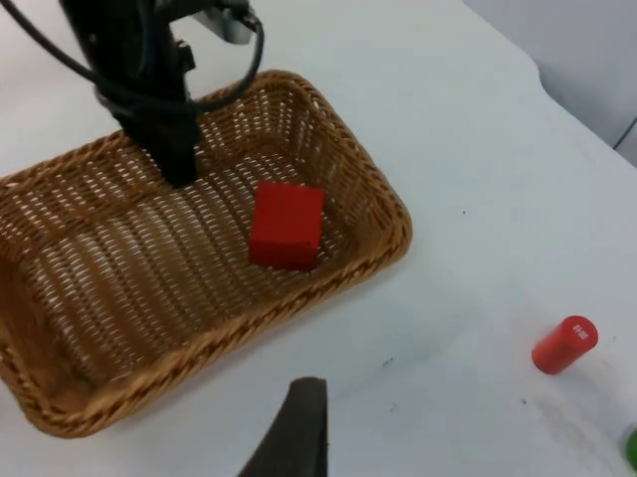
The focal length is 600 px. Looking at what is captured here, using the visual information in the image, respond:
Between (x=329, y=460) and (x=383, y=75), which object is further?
(x=383, y=75)

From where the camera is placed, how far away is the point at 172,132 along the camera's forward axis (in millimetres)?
439

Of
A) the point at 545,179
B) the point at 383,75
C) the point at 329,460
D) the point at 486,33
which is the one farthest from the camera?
the point at 486,33

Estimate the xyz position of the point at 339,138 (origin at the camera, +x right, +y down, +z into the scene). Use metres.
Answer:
(0.019, -0.100, 0.516)

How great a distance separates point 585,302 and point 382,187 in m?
0.216

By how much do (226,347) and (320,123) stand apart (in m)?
0.224

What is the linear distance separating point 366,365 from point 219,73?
0.355 meters

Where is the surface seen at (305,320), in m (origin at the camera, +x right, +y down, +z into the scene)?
(-0.010, 0.055, 0.512)

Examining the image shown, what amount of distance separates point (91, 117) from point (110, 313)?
0.721 feet

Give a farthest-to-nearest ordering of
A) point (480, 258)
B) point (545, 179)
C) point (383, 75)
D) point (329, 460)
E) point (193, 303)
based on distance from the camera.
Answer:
point (383, 75)
point (545, 179)
point (480, 258)
point (193, 303)
point (329, 460)

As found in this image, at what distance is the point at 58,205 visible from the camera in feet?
1.661

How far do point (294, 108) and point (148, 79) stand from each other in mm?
177

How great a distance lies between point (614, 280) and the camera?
55.9 cm

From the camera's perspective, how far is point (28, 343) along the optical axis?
0.422m

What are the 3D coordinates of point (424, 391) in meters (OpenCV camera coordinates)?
(0.086, 0.109, 0.489)

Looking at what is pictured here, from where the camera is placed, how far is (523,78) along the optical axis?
687mm

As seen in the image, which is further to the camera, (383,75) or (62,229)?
(383,75)

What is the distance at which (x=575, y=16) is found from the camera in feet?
2.072

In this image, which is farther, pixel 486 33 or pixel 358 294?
pixel 486 33

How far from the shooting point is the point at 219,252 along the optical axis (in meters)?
0.527

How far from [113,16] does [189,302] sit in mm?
225

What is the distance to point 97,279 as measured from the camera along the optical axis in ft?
1.673

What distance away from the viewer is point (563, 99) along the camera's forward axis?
0.696m
